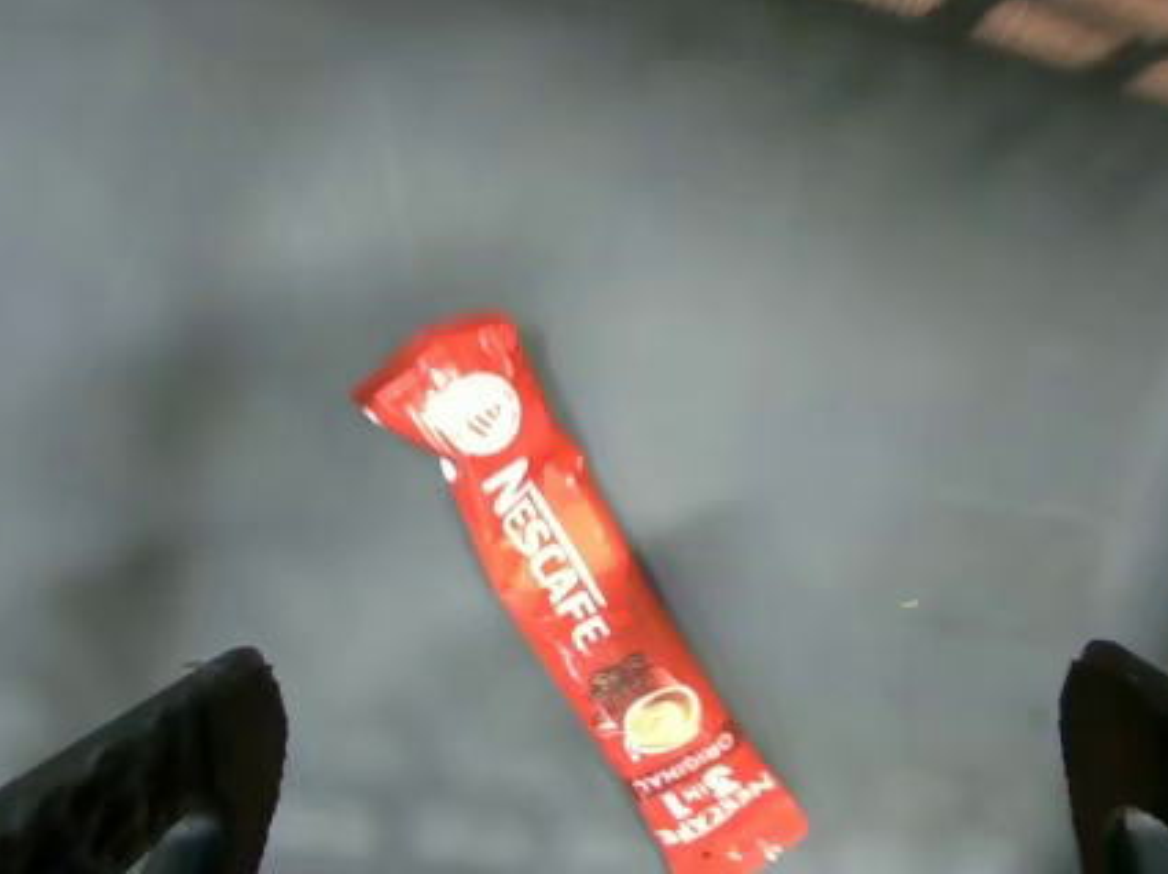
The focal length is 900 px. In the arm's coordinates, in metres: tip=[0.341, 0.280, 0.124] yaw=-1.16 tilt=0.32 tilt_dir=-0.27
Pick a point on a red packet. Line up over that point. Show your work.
Red packet: pixel (452, 394)
Where the gripper would land: (575, 438)
Error right in the picture ≈ -0.025 m
Error up in the picture ≈ 0.012 m
Picture right, in the arm's axes = (cos(yaw), sin(yaw)) = (cos(-1.16), sin(-1.16)) = (0.399, -0.917)
Picture up, in the arm's axes = (-sin(yaw), cos(yaw)) = (0.917, 0.399)
Move = error right * picture right + error up * picture up = -0.025 * (0.399, -0.917) + 0.012 * (0.917, 0.399) = (0.001, 0.028) m
Goal = tip + move = (0.341, 0.280) + (0.001, 0.028) = (0.342, 0.308) m
Length of the move = sqrt(0.001^2 + 0.028^2) = 0.028 m
Lined up to begin with (within 0.02 m)? 0.028 >= 0.02, so no
